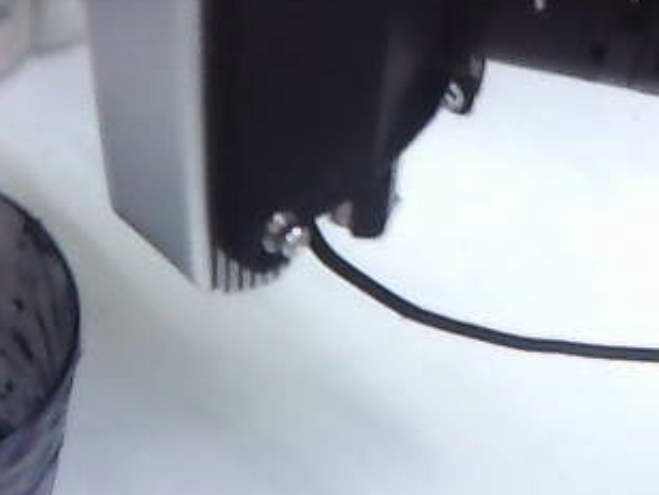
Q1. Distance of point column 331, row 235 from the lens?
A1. Its depth is about 0.362 meters.

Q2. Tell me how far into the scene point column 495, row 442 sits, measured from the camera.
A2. It's roughly 0.322 meters from the lens.

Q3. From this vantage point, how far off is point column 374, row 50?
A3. Estimated at 0.144 meters.

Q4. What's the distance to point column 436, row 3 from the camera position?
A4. 0.162 meters or so.

